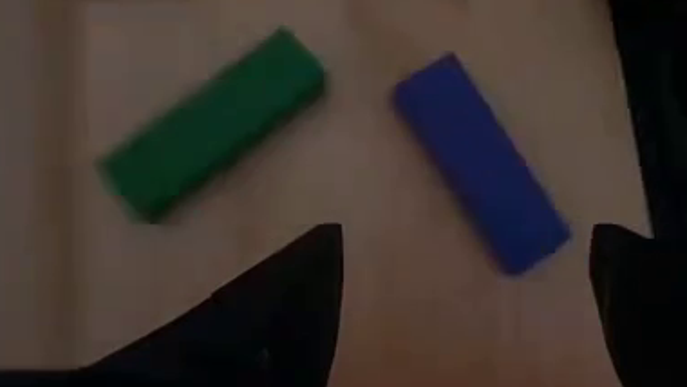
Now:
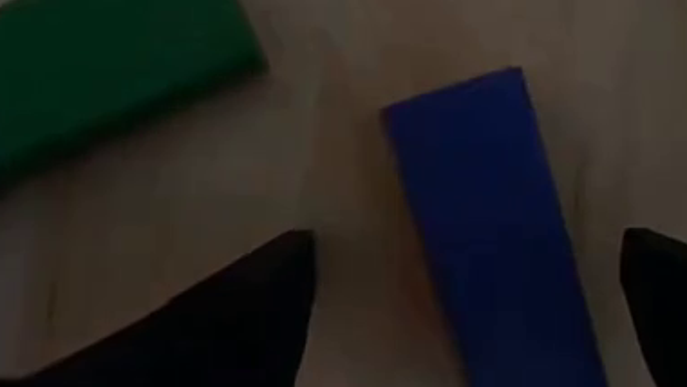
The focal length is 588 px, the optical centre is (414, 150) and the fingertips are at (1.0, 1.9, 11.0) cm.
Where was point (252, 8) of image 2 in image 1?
[318, 56]
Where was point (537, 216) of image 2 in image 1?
[480, 119]
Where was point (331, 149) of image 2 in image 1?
[366, 121]
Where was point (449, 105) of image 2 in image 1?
[420, 75]
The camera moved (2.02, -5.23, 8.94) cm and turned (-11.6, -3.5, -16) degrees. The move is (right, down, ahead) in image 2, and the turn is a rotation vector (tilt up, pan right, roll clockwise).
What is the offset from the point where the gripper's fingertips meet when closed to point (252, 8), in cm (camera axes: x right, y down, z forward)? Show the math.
In image 1: (318, 56)
Lens distortion: small
Without the rotation = (318, 56) rotated by (11.6, 3.5, 16) degrees = (398, -89)
Shift in x = 398 - 252 = 146 px
Pixels from centre = 398 - 414 = -16 px
Depth = (focal length · move right - pixels from centre · move ahead) / shift = (588 · 2.02 - (-16) · 8.94) / 146 = (1187.76 - (-143.04)) / 146 = 1330.8 / 146 = 9.1 cm
Right of the camera = (x - centre x) · depth / focal length = (252 - 414) · 9.1 / 588 = -2.5 cm
Down from the camera = (y - centre y) · depth / focal length = (8 - 150) · 9.1 / 588 = -2.2 cm
From the fingertips = (right, down, depth) - fingertips = (-2.5, -2.2, 9.1) - (1.0, 1.9, 11.0) = (-3.5, -4.1, -1.9) cm
Between the fingers? no
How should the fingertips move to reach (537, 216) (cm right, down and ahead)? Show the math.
In image 1: (480, 119)
Lens distortion: small
Without the rotation = (480, 119) rotated by (11.6, 3.5, 16) degrees = (542, 23)
Shift in y = 23 - 216 = -193 px
Pixels from centre = 23 - 150 = -127 px
Depth = (focal length · move down - pixels from centre · move ahead) / shift = (588 · (-5.23) - (-127) · 8.94) / (-193) = (-3075.24 - (-1135.38)) / (-193) = -1939.86 / (-193) = 10.1 cm
Right of the camera = (x - centre x) · depth / focal length = (537 - 414) · 10.1 / 588 = 2.1 cm
Down from the camera = (y - centre y) · depth / focal length = (216 - 150) · 10.1 / 588 = 1.1 cm
From the fingertips = (right, down, depth) - fingertips = (2.1, 1.1, 10.1) - (1.0, 1.9, 11.0) = (1.1, -0.8, -0.9) cm
Between the fingers? maybe
